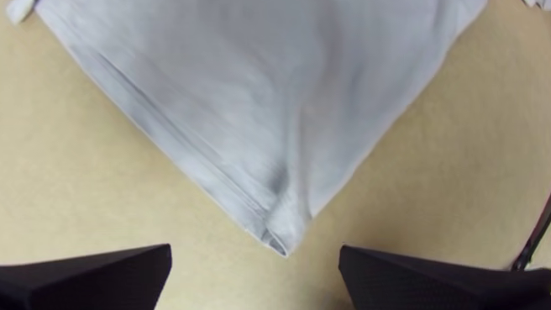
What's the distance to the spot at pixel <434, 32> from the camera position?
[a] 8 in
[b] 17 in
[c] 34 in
a
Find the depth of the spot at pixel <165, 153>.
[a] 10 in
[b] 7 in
b
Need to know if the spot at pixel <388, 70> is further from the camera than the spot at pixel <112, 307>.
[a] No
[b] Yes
b
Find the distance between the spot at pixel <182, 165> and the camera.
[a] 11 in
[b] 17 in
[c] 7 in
c
